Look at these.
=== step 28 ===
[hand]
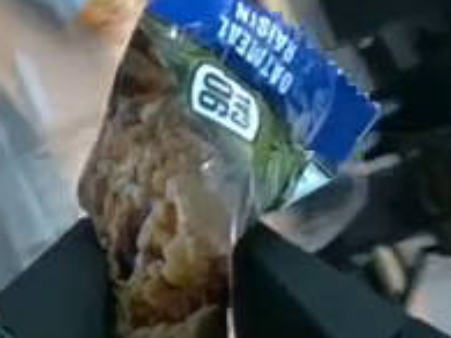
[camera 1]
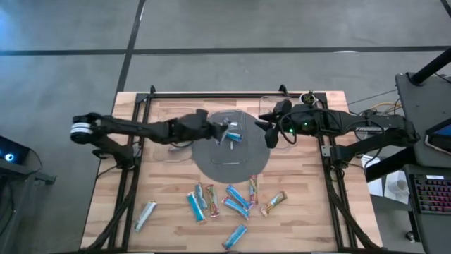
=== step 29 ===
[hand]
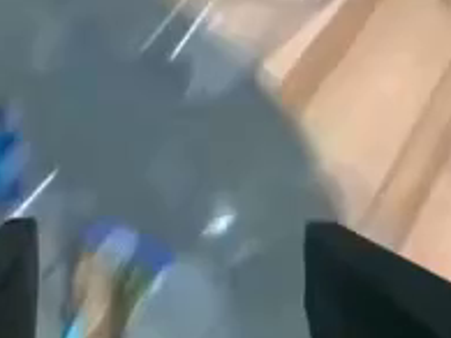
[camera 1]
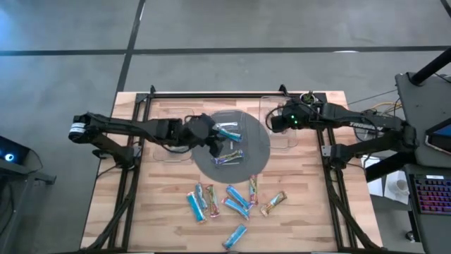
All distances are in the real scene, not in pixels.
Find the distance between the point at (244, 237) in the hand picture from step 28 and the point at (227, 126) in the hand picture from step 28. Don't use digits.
two centimetres
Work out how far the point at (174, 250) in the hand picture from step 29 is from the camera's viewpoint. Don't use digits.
thirty-five centimetres
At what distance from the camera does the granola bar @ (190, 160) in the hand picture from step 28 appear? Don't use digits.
nine centimetres
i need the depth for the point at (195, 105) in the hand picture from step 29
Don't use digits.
thirty-nine centimetres
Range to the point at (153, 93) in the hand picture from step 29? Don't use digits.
thirty-eight centimetres
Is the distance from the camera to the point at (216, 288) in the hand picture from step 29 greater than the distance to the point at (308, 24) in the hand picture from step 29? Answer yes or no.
no
